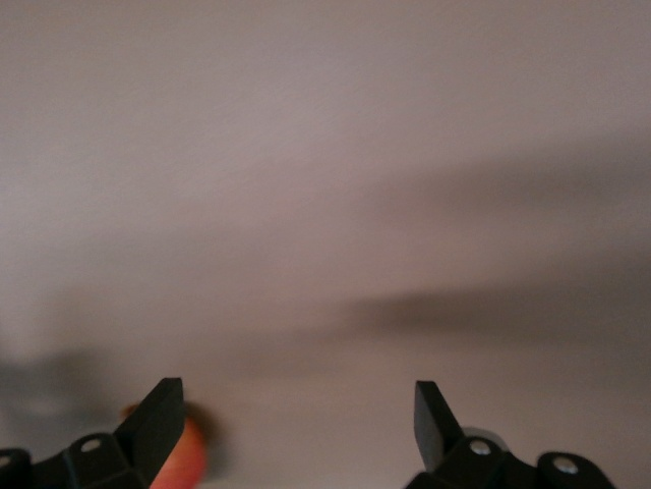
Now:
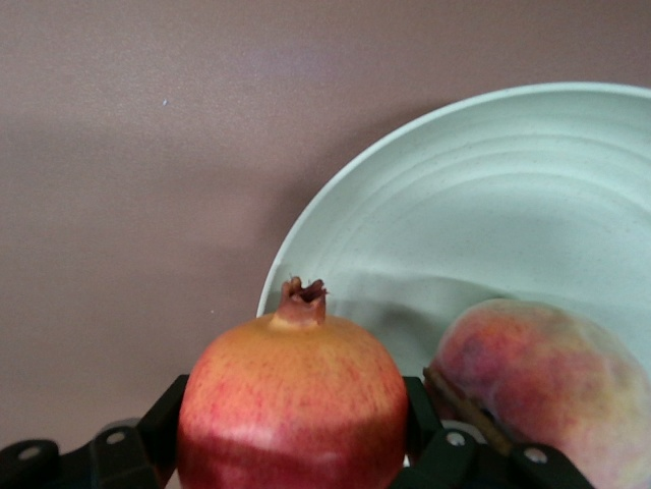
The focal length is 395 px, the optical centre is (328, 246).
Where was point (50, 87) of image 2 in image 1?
out of view
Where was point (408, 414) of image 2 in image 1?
on the gripper
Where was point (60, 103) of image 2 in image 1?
out of view
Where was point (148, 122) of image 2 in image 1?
out of view
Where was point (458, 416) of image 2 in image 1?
moved
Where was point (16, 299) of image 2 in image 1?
[555, 171]
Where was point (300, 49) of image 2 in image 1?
out of view
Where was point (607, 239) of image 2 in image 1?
out of view
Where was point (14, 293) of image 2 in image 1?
[553, 167]
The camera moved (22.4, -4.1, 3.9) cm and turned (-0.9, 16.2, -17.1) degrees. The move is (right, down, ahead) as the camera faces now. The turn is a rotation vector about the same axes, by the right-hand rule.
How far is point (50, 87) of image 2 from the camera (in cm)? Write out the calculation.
In image 1: out of view, so can't triangulate
Depth by eye ≈ 17.4 cm
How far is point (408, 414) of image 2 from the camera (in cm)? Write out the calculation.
In image 1: it moves with the camera, so can't triangulate
Depth by eye ≈ 12.7 cm
